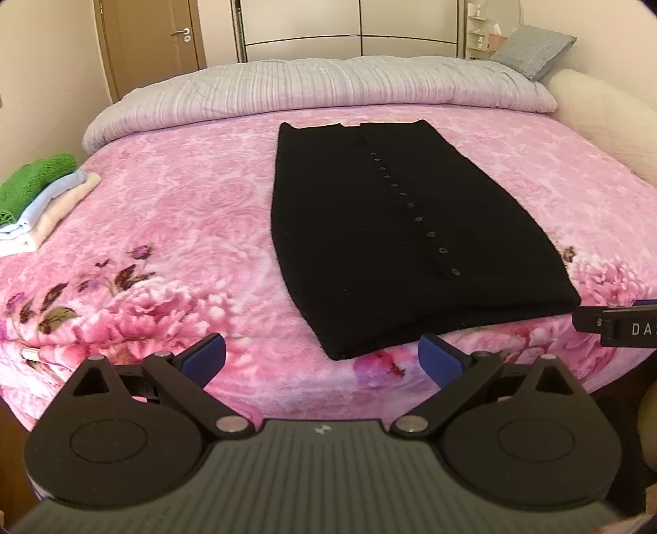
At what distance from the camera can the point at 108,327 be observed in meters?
0.297

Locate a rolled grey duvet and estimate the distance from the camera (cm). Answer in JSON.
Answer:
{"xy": [312, 88], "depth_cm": 91.2}

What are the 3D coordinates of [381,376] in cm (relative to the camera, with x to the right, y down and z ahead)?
(5.5, 10.7, 27.2)

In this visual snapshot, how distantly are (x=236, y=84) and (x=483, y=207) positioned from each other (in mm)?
934

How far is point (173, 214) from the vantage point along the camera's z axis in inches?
19.52

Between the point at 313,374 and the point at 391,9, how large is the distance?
2.451 metres

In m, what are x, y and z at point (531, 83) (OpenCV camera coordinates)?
(0.896, -0.766, 0.910)

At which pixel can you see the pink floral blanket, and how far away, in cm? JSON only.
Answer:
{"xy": [185, 230], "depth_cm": 45.2}

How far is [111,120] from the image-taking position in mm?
887

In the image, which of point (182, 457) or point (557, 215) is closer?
point (182, 457)

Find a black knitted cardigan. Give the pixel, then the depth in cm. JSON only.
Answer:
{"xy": [394, 230], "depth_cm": 39.3}

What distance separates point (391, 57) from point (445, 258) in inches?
46.33

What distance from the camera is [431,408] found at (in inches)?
2.56

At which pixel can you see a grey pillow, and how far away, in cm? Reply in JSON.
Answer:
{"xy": [534, 49], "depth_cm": 87.9}

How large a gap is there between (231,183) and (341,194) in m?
0.239

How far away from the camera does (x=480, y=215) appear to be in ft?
1.353

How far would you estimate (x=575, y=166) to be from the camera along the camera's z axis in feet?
1.985

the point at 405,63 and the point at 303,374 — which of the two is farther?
the point at 405,63

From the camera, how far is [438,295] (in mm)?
294

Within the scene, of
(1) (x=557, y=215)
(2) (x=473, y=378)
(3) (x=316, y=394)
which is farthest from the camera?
(1) (x=557, y=215)

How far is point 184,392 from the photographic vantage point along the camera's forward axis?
71 mm
